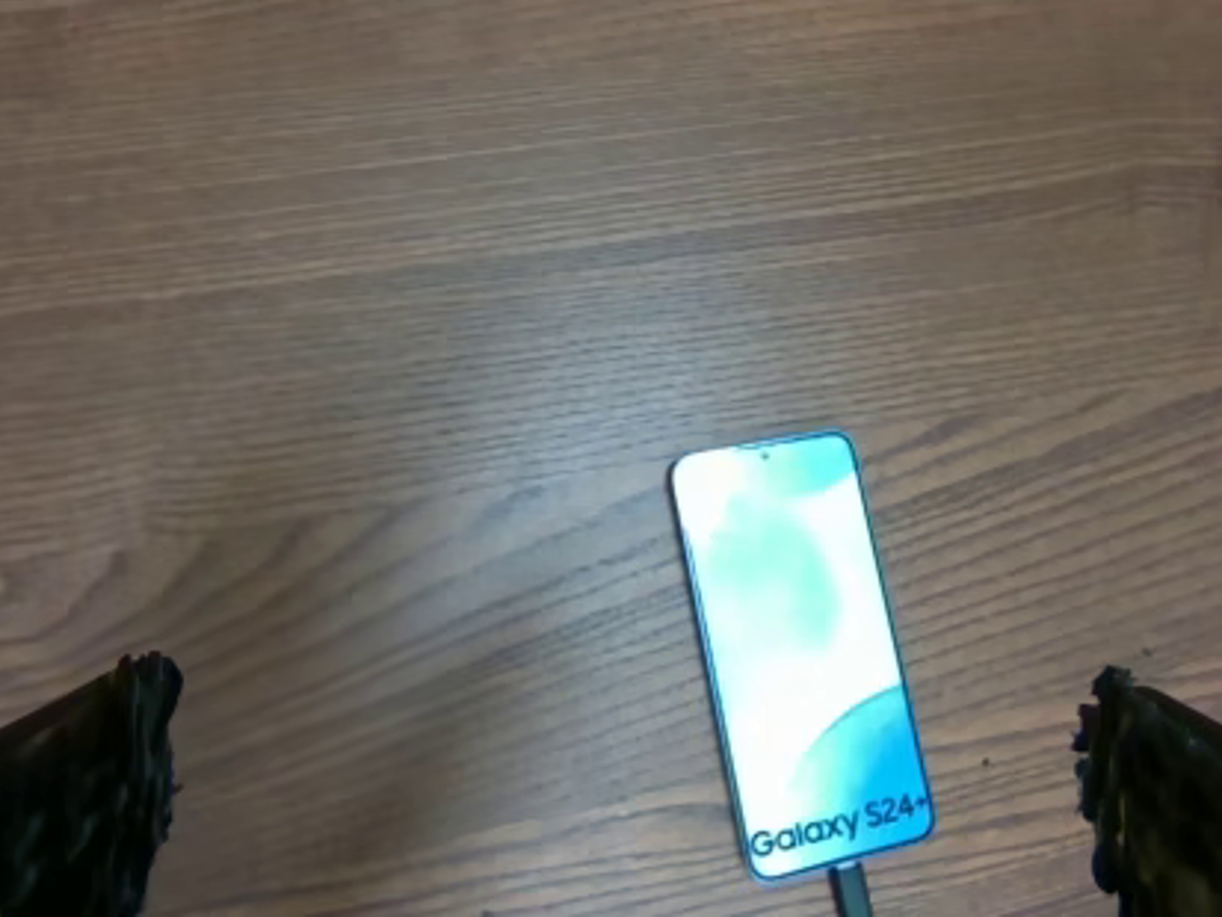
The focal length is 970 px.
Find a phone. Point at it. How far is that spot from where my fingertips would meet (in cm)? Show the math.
Where the fingertips would meet: at (628, 726), depth ≈ 9.5 cm
Phone: at (829, 785), depth ≈ 35.5 cm
Ahead = object depth - fingertip depth = 35.5 - 9.5 = 26.0 cm
Right of the fingertips ≈ 7.2 cm
Down from the fingertips ≈ 11.4 cm
Straight-line distance = √(ahead² + right² + down²) = √(26.0² + 7.2² + 11.4²) = 29.3 cm
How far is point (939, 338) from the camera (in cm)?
40.8
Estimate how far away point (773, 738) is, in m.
0.35
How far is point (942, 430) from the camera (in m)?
0.40
